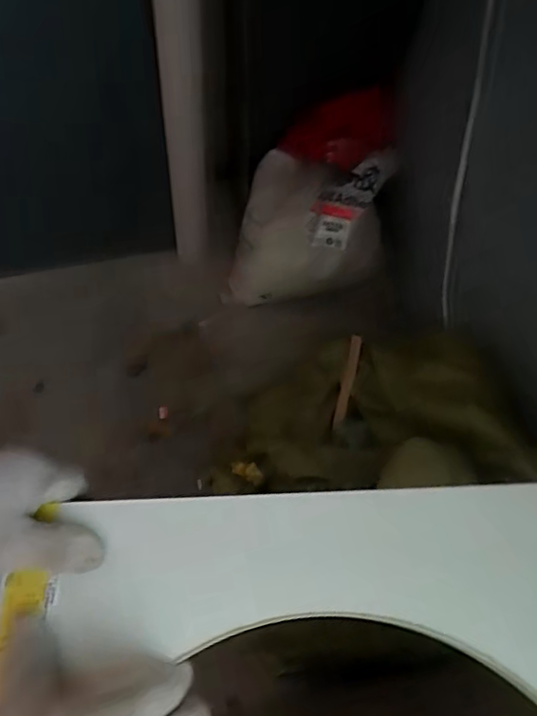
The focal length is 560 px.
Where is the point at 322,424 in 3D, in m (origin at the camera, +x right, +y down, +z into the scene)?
(0.108, 0.134, 1.141)

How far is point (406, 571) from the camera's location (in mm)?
434

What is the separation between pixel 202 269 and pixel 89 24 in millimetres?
759

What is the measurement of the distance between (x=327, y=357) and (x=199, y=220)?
612 mm

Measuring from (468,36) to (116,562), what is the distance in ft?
4.013

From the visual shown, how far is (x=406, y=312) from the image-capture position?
1.511 meters

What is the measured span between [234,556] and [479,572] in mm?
186

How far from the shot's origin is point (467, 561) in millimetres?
428

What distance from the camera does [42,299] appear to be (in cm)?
142.5

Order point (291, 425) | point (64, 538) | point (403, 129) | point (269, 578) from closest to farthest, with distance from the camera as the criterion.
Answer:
point (64, 538)
point (269, 578)
point (291, 425)
point (403, 129)

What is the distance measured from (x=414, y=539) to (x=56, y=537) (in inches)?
10.03

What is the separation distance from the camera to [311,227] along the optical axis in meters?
1.226

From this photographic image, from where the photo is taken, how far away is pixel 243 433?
1.234 metres

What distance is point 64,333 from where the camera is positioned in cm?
143.8

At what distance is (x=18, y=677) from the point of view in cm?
31.5

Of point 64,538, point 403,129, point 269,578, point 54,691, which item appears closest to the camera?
point 54,691

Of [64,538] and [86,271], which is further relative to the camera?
[86,271]

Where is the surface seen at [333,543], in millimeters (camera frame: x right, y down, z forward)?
(49, 139, 422)

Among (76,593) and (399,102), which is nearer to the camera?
(76,593)

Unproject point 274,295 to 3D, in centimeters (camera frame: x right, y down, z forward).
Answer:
(1.5, -15.1, 135.4)

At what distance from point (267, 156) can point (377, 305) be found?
17.99 inches

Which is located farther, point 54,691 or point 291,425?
point 291,425

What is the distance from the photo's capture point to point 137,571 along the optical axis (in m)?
0.394
